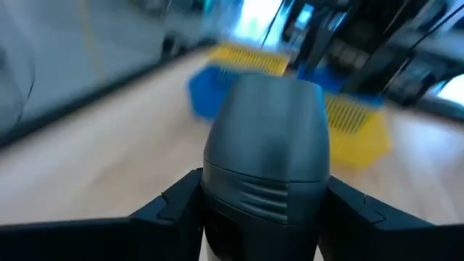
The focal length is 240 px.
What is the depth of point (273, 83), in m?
0.08
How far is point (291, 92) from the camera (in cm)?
7.9
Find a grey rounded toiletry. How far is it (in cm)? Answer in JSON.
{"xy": [264, 138], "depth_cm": 7.5}
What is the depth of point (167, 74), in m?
0.56
